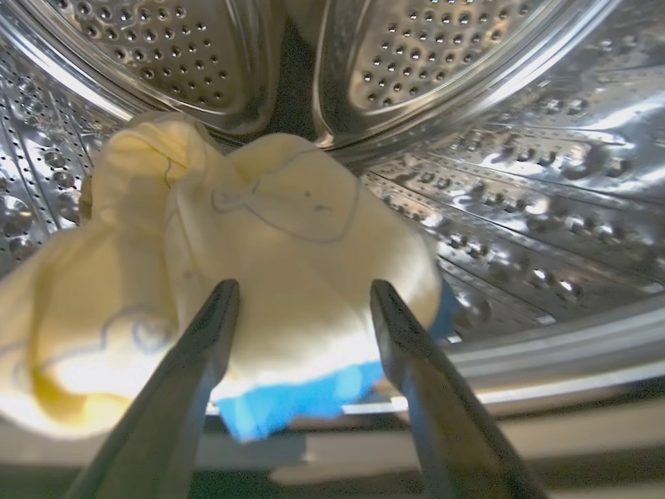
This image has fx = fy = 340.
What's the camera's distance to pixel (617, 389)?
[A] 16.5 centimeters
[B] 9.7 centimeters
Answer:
B
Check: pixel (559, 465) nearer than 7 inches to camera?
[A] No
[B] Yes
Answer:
B
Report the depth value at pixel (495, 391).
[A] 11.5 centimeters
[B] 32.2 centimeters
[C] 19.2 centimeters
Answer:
A
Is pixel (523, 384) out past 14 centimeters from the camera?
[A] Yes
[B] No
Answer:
B
